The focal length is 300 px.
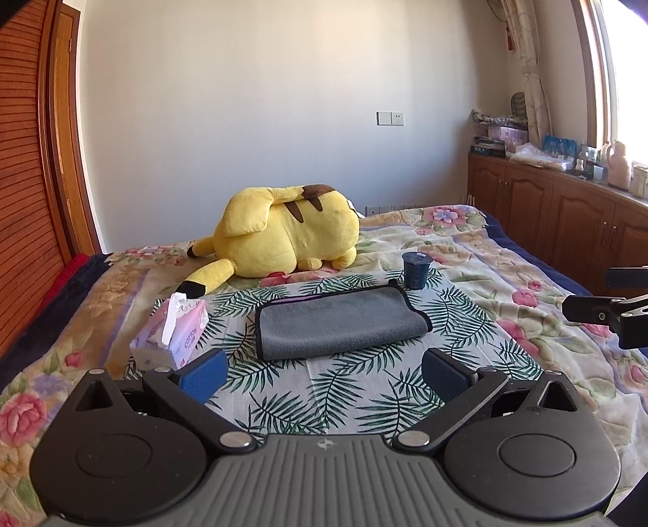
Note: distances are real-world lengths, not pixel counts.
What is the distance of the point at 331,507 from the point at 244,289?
27.04 inches

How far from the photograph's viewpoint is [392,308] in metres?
0.56

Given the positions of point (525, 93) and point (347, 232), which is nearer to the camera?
point (347, 232)

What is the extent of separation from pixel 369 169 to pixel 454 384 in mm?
1786

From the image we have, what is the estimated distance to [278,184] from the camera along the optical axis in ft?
5.53

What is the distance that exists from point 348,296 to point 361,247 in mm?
330

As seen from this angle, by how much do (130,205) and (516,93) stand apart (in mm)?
2676

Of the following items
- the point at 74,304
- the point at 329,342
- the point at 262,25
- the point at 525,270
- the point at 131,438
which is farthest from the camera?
the point at 262,25

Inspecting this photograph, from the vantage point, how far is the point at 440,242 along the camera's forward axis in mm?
919

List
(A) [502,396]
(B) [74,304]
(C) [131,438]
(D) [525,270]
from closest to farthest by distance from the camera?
(C) [131,438] → (A) [502,396] → (B) [74,304] → (D) [525,270]

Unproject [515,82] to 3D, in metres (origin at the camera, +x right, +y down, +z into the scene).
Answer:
(1.319, -1.392, 1.457)

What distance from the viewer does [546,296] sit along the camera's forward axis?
1.998ft

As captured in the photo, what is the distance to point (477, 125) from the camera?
1649mm

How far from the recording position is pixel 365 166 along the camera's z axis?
1719 mm

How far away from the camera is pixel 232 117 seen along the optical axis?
4.768ft

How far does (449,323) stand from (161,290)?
0.68 metres

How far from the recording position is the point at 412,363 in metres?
0.44

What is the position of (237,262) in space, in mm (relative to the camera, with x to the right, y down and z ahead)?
(-218, -43, 712)

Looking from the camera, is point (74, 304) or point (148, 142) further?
point (148, 142)

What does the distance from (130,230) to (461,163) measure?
2221mm

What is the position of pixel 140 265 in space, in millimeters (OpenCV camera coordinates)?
(-576, -46, 799)

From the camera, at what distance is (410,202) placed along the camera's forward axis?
6.122 feet

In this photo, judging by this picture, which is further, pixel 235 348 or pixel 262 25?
pixel 262 25
